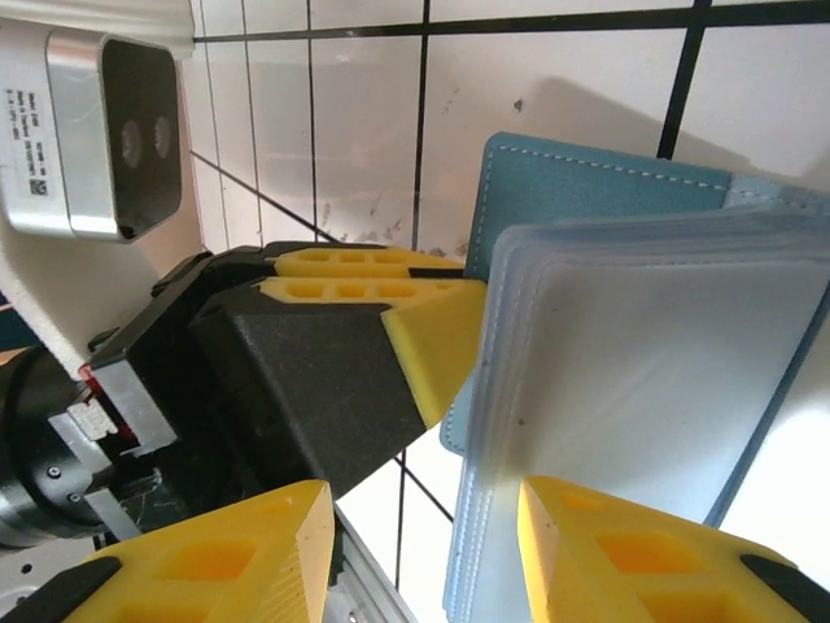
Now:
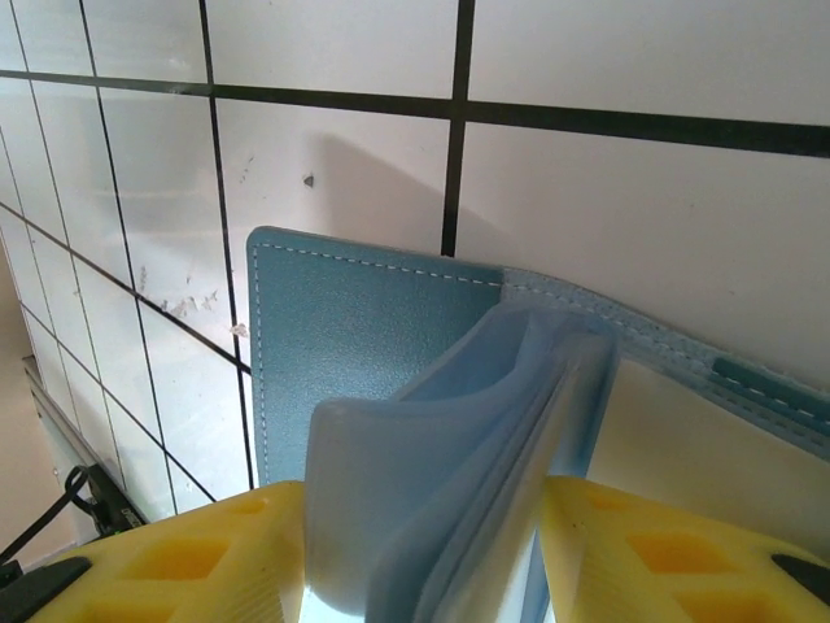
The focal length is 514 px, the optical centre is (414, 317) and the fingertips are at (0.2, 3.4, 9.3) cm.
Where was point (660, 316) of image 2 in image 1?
out of view
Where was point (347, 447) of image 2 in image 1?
[577, 308]
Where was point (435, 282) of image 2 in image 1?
[658, 184]
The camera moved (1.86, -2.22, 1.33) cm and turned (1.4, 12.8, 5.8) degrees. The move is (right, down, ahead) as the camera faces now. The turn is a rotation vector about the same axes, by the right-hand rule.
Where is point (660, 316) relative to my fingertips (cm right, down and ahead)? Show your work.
Same point in image 1: out of view, so can't triangulate
Depth ≈ 8.8 cm
Right of the camera = (x - centre x) · depth / focal length = (660 - 414) · 8.8 / 514 = 4.2 cm
Down from the camera = (y - centre y) · depth / focal length = (316 - 317) · 8.8 / 514 = 0.0 cm
From the fingertips = (right, down, depth) - fingertips = (4.2, 0.0, 8.8) - (0.2, 3.4, 9.3) = (4.0, -3.4, -0.5) cm
Is that point where the fingertips would close? no
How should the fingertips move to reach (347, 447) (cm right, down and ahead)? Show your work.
Same point in image 1: (577, 308)
Lens distortion: small
With the camera's turn undone = (577, 308) rotated by (-1.4, -12.8, -5.8) degrees = (456, 311)
Disparity in y = 311 - 447 = -136 px
Pixels from centre = 311 - 317 = -6 px
Depth = (focal length · move down - pixels from centre · move ahead) / disparity = (514 · (-2.22) - (-6) · 1.33) / (-136) = (-1141.08 - (-7.98)) / (-136) = -1133.1 / (-136) = 8.3 cm
Right of the camera = (x - centre x) · depth / focal length = (347 - 414) · 8.3 / 514 = -1.1 cm
Down from the camera = (y - centre y) · depth / focal length = (447 - 317) · 8.3 / 514 = 2.1 cm
From the fingertips = (right, down, depth) - fingertips = (-1.1, 2.1, 8.3) - (0.2, 3.4, 9.3) = (-1.3, -1.3, -1.0) cm
Is that point where the fingertips would close? maybe
